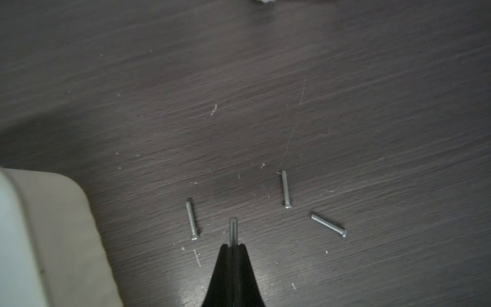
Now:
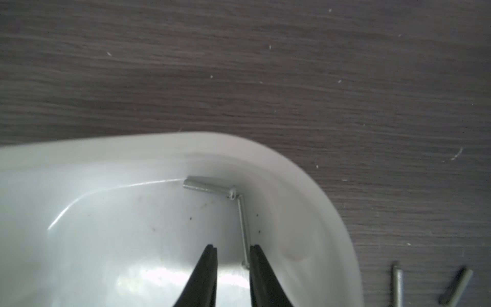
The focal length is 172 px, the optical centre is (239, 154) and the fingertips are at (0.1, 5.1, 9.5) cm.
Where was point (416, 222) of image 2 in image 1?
[197, 166]
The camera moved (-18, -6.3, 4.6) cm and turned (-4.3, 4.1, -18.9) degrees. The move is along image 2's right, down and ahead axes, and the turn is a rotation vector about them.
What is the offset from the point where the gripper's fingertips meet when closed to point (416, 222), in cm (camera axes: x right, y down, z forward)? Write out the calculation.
Same point in image 1: (197, 166)
Lens distortion: small
Corrected for the turn = (197, 166) rotated by (4.3, -4.1, 18.9) degrees = (184, 137)
Shift in x = 184 - 416 = -232 px
Pixels from centre = 184 - 239 = -55 px
Depth = (focal length × move right - pixels from centre × move ahead) / shift = (172 × (-18) - (-55) × 4.6) / (-232) = (-3096 - (-253)) / (-232) = -2843 / (-232) = 12.3 cm
Right of the camera ≈ 12.7 cm
Down from the camera ≈ 4.6 cm
From the fingertips = (right, down, depth) - fingertips = (12.7, 4.6, 12.3) - (0.1, 5.1, 9.5) = (12.6, -0.5, 2.8) cm
Would closing now pinch that exact spot? no
